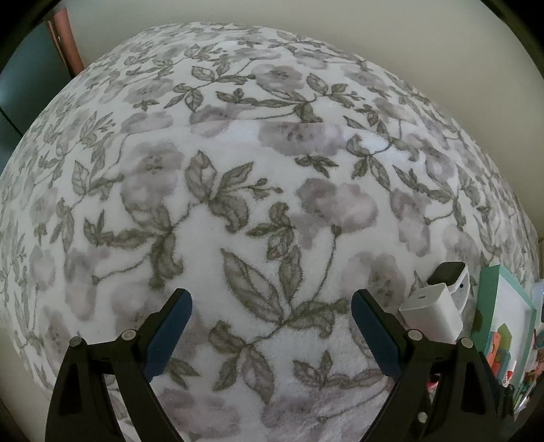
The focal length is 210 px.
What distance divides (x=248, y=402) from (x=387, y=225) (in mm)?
174

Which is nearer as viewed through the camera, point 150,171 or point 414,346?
point 414,346

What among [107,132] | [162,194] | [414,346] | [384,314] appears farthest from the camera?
[107,132]

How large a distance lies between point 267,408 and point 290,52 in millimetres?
421

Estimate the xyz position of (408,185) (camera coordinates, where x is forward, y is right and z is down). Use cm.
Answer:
(17.6, 13.6, -3.7)

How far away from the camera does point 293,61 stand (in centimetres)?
23.8

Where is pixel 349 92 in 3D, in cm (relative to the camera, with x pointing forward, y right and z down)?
(22.0, 9.8, -16.4)

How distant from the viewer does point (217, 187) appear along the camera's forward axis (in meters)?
0.155

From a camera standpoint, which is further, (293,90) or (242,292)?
(293,90)

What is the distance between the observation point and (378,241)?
0.501 ft

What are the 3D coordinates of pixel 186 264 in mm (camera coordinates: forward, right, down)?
(134, -59, 29)

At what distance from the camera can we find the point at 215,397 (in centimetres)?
10.2

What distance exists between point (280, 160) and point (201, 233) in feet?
0.282

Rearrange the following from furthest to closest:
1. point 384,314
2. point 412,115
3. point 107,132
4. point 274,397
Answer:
point 412,115 → point 107,132 → point 274,397 → point 384,314

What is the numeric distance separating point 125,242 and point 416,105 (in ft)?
1.344

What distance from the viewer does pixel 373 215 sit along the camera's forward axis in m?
0.160

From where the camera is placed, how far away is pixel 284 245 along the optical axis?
145mm

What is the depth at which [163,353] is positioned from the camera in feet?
0.222

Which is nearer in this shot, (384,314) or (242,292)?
(384,314)

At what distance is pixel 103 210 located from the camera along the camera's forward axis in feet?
0.459

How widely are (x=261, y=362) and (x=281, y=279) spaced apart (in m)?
0.058

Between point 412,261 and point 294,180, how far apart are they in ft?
0.402

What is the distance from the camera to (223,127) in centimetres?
16.7
